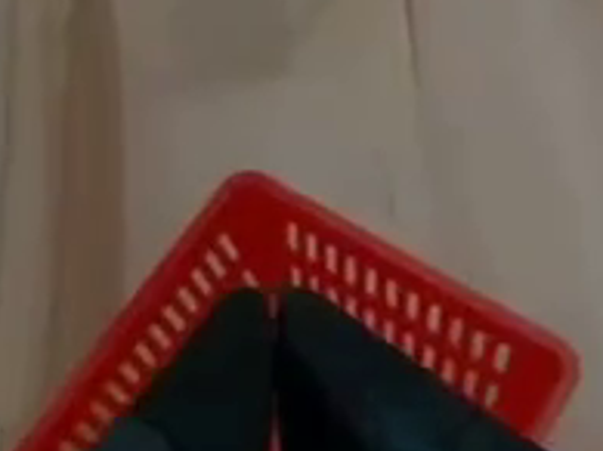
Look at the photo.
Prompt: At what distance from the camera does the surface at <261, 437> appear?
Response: 73 mm

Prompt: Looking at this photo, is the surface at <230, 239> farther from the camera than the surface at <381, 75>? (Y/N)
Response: N

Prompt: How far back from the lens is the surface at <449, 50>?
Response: 379 mm

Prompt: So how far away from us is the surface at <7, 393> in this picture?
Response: 342 mm

